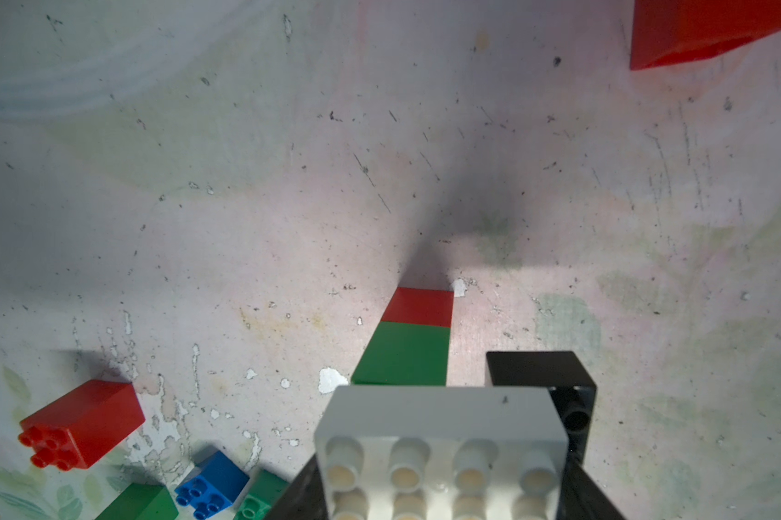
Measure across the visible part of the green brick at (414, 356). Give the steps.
Physical span ~ 3.2 cm
Edge pixels: (364, 352), (447, 359)
Span in pixels = sqrt((447 - 364)**2 + (359 - 352)**2) = 83 px
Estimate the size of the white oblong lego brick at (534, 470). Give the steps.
Physical span ~ 1.1 cm
Edge pixels: (526, 452), (545, 494)
Span in pixels = sqrt((545 - 526)**2 + (494 - 452)**2) = 46 px
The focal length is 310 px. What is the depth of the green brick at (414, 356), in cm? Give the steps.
Depth = focal length * physical span / span in pixels = 310 * 3.2 / 83 = 12.0 cm
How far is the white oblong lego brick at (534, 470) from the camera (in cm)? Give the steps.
Depth = focal length * physical span / span in pixels = 310 * 1.1 / 46 = 7.4 cm
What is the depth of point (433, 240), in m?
0.165
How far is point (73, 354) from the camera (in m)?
0.216
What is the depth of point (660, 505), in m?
0.210
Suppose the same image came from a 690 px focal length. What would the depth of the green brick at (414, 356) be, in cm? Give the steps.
Depth = focal length * physical span / span in pixels = 690 * 3.2 / 83 = 26.6 cm
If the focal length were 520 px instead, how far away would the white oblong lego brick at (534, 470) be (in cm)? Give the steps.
Depth = focal length * physical span / span in pixels = 520 * 1.1 / 46 = 12.4 cm
